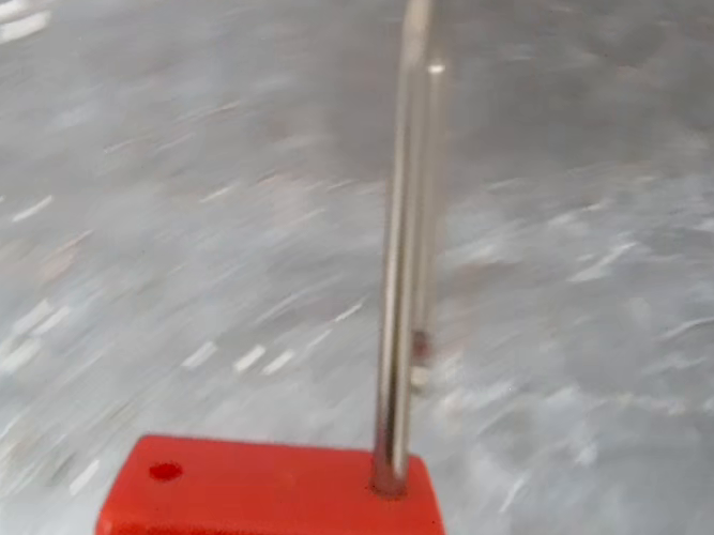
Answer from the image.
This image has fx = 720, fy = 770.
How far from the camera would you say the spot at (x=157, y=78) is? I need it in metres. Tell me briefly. Around 0.185 m.
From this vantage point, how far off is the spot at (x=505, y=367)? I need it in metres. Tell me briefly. Somewhere near 0.193 m.
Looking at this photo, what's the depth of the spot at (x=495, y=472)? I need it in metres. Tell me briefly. The spot at (x=495, y=472) sits about 0.196 m away.
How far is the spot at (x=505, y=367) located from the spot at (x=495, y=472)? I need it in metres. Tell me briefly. About 0.025 m.
